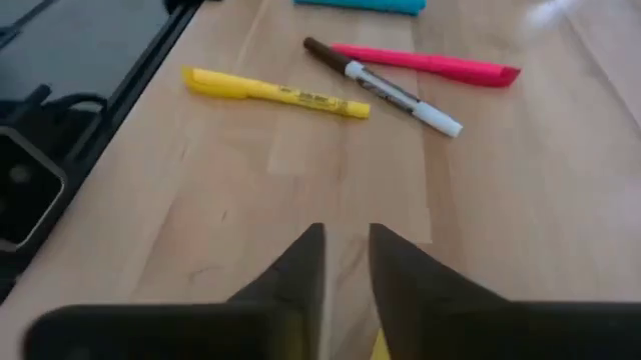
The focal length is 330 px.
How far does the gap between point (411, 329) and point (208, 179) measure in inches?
5.63

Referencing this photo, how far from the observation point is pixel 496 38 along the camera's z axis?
0.26 metres

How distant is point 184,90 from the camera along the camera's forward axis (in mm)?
229

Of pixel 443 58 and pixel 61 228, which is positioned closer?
pixel 61 228

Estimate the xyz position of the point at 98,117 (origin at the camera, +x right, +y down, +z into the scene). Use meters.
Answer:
(-0.145, -0.043, 0.213)

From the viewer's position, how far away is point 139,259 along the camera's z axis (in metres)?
0.16

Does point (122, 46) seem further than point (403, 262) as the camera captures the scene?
Yes

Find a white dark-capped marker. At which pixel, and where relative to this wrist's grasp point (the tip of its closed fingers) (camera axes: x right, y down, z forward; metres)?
(386,91), offset (0.035, -0.078, 0.106)

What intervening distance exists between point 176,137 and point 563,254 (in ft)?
0.73

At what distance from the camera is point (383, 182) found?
181 mm

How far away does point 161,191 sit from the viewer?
0.586 feet

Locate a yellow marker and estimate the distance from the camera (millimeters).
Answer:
(275, 91), 215 millimeters

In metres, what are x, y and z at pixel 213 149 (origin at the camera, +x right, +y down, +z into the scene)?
(-0.062, -0.019, 0.196)

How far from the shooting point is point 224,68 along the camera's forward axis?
0.798 ft

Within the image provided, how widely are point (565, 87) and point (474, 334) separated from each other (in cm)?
25.2

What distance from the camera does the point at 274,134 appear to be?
202 millimetres

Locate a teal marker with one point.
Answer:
[361,5]

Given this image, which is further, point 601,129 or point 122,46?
point 122,46

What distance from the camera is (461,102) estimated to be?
219mm

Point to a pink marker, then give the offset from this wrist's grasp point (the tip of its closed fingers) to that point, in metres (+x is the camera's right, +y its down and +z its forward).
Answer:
(431, 62), offset (0.071, -0.104, 0.123)

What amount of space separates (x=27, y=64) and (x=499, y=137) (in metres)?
0.35
